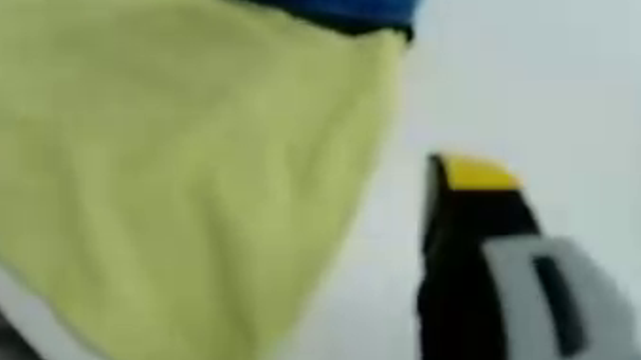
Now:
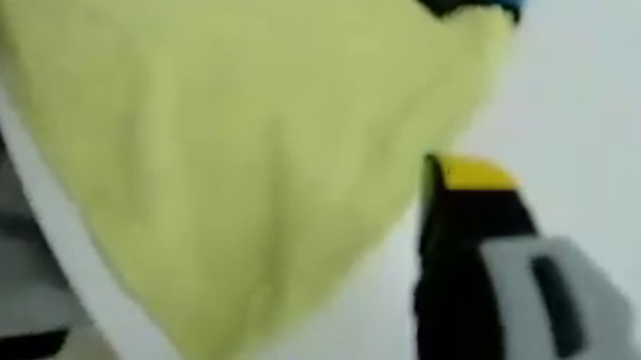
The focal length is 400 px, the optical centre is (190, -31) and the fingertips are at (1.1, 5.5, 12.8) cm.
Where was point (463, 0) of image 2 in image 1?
[355, 31]
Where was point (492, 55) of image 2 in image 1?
[391, 76]
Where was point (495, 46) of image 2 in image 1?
[393, 67]
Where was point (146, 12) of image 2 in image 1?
[58, 104]
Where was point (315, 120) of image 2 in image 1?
[237, 170]
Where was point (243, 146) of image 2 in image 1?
[176, 207]
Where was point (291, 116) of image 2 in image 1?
[213, 171]
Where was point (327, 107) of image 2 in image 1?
[245, 157]
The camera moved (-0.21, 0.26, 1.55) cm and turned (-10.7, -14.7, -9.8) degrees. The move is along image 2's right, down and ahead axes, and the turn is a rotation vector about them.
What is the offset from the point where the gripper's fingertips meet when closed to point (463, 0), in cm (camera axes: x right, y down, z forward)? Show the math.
Match in image 1: (355, 31)
Lens distortion: too large to triangulate
Depth ≈ 19.8 cm
Right of the camera ≈ 16.3 cm
Down from the camera ≈ 1.8 cm
Offset = (right, down, depth) − fingertips = (16.3, 1.8, 19.8) − (1.1, 5.5, 12.8) = (15.2, -3.7, 7.0) cm
Between the fingers? no
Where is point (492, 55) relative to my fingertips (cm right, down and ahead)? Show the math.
Match in image 1: (391, 76)
Lens distortion: too large to triangulate
Depth ≈ 16.8 cm
Right of the camera ≈ 16.4 cm
Down from the camera ≈ 4.7 cm
Offset = (right, down, depth) − fingertips = (16.4, 4.7, 16.8) − (1.1, 5.5, 12.8) = (15.3, -0.8, 4.0) cm
Between the fingers? no
